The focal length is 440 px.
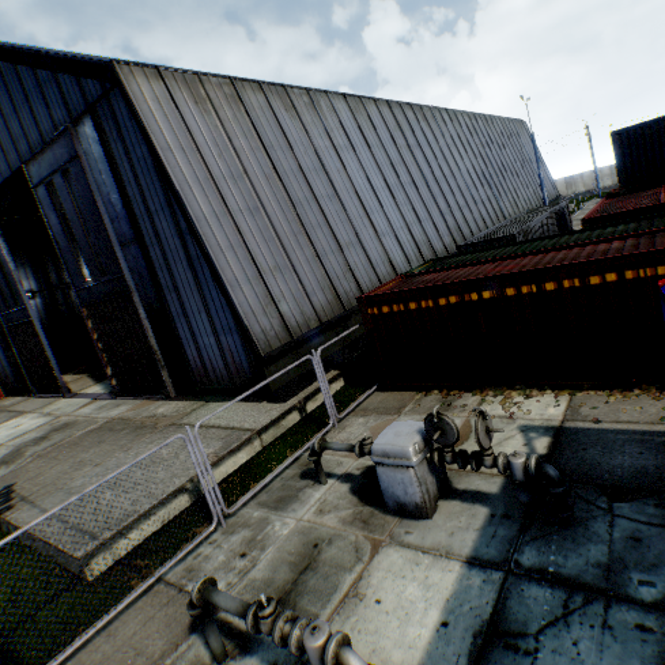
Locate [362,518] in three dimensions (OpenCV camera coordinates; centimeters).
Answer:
(57, 329, 802)

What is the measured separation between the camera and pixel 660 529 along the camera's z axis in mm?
5705

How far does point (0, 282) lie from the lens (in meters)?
24.9

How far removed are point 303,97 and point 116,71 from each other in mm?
8309

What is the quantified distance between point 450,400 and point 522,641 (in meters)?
6.54

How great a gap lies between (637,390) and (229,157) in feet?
45.0

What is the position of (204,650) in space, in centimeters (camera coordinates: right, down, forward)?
(-171, 433, 654)

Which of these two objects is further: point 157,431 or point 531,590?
point 157,431

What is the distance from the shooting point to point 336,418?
1250 cm

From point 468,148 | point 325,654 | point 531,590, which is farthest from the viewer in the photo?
point 468,148

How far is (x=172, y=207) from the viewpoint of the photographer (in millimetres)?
14027

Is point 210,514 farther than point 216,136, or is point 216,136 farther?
point 216,136

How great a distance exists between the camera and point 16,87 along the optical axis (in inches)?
678

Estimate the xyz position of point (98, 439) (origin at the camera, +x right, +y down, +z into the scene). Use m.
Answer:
(-7.69, 3.50, 15.64)

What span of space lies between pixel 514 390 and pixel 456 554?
5163 mm

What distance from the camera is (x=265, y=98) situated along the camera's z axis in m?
17.0

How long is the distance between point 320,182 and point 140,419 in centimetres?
1124

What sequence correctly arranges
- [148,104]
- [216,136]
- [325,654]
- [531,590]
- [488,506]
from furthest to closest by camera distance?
1. [216,136]
2. [148,104]
3. [488,506]
4. [531,590]
5. [325,654]

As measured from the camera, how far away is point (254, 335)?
1346 centimetres

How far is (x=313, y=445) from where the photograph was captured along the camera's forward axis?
30.1ft

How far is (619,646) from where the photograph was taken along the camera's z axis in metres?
4.63

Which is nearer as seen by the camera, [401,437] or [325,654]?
[325,654]

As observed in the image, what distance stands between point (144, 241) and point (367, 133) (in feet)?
40.8
